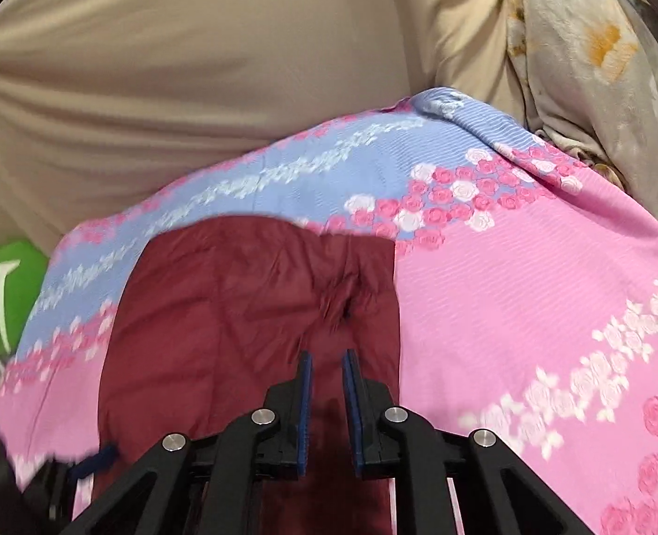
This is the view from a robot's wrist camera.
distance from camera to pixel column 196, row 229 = 254 millimeters
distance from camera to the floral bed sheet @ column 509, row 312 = 210 millimeters
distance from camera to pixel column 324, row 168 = 446 millimeters
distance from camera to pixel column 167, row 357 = 164 millimeters
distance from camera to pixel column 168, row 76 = 379 millimeters
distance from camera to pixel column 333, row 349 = 170 millimeters
